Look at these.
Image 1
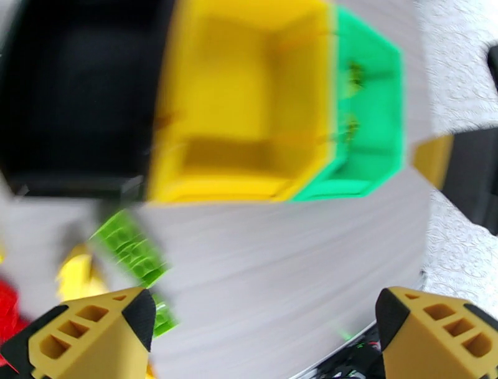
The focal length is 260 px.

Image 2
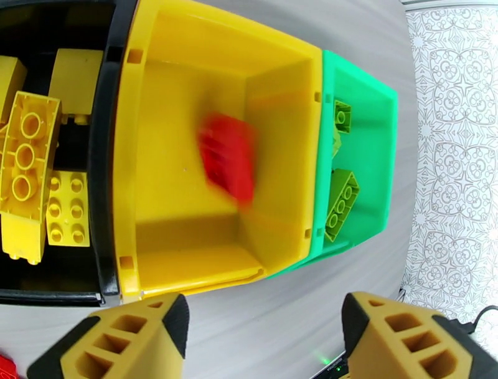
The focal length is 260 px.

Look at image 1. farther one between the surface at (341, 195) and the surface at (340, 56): the surface at (341, 195)
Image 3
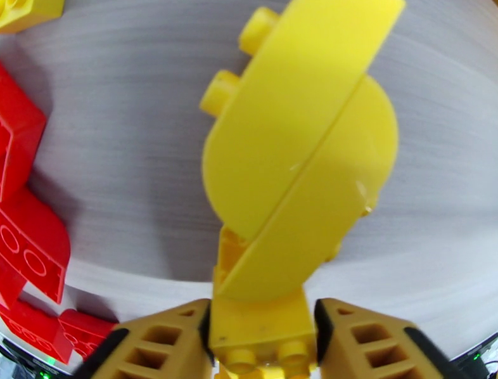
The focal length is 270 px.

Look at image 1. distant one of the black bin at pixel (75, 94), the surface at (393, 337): the black bin at pixel (75, 94)
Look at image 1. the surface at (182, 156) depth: 0.209 meters
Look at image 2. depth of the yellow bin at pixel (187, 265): 0.178 meters
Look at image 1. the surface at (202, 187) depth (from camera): 0.181 meters
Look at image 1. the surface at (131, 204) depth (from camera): 0.196 meters
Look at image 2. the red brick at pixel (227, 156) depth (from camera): 0.178 meters
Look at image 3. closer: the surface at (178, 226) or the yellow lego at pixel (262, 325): the yellow lego at pixel (262, 325)
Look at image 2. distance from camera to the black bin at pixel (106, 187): 0.093 meters
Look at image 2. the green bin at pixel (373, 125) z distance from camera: 0.242 meters
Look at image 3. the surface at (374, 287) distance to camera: 0.114 meters
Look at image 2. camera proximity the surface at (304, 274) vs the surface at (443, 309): the surface at (304, 274)
